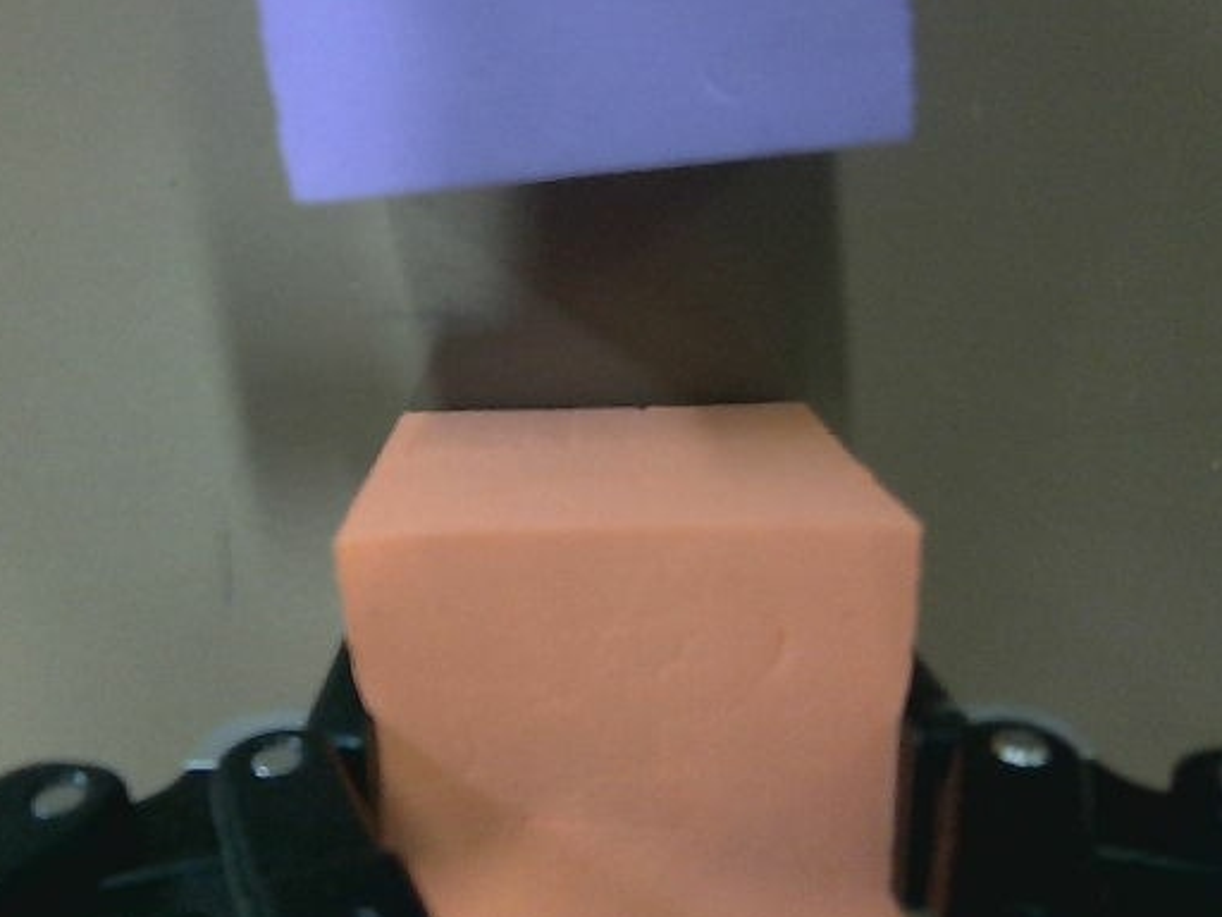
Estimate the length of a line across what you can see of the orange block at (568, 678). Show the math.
Real size: about 5.8 cm
Edges: (359, 678), (905, 678)
Size in the image = 905 - 359 = 546 px
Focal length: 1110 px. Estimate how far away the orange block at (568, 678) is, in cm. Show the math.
Depth = focal length * real size / size in the image = 1110 * 5.8 / 546 = 11.8 cm
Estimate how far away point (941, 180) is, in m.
0.158
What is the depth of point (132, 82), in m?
0.164
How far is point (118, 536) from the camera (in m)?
0.175
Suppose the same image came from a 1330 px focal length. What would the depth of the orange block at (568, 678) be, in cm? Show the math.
Depth = focal length * real size / size in the image = 1330 * 5.8 / 546 = 14.1 cm
